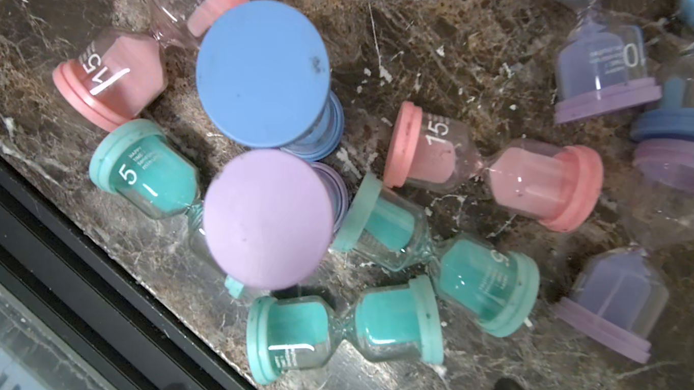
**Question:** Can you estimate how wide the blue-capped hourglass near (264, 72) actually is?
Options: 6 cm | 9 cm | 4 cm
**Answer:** 4 cm

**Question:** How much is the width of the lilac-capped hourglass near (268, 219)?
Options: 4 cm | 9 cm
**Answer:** 4 cm

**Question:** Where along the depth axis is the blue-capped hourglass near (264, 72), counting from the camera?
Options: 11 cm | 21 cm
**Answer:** 11 cm

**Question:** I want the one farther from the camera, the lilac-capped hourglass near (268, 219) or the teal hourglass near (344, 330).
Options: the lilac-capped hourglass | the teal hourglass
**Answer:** the teal hourglass

